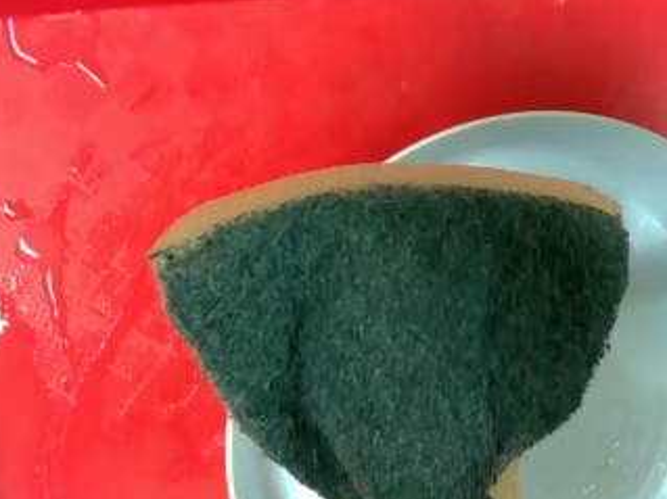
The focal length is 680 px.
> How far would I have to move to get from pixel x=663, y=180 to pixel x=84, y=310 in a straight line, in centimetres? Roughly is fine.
Straight line: 17 centimetres.
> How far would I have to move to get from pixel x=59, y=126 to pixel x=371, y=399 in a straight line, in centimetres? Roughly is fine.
Straight line: 15 centimetres.
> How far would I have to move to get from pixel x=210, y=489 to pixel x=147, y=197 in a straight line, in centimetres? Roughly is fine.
Straight line: 9 centimetres.
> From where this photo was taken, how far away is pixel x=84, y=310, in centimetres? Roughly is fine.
Roughly 20 centimetres from the viewpoint.
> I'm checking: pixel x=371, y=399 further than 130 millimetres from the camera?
No.
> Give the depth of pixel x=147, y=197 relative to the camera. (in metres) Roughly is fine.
I'd estimate 0.20 metres.
